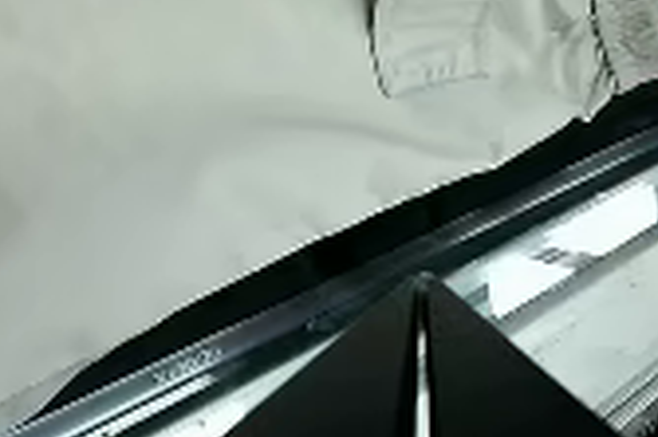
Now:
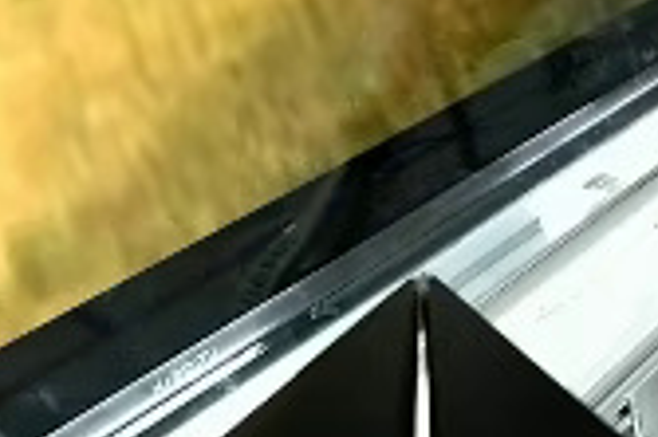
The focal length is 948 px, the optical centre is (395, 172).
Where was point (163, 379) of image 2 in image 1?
[166, 372]
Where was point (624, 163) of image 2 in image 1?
[608, 220]
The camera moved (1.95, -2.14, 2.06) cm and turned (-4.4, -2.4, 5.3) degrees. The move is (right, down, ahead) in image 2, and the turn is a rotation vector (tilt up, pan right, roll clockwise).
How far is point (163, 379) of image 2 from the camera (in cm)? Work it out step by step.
Same point in image 1: (166, 372)
Lens distortion: small
With the camera's turn undone = (166, 372) rotated by (4.4, 2.4, -5.3) degrees = (226, 314)
Disparity in y = 314 - 379 = -65 px
Pixels from centre = 314 - 172 = 142 px
Depth = (focal length * move down - pixels from centre * move ahead) / disparity = (948 * (-2.14) - 142 * 2.06) / (-65) = (-2028.72 - 292.52) / (-65) = -2321.24 / (-65) = 35.7 cm
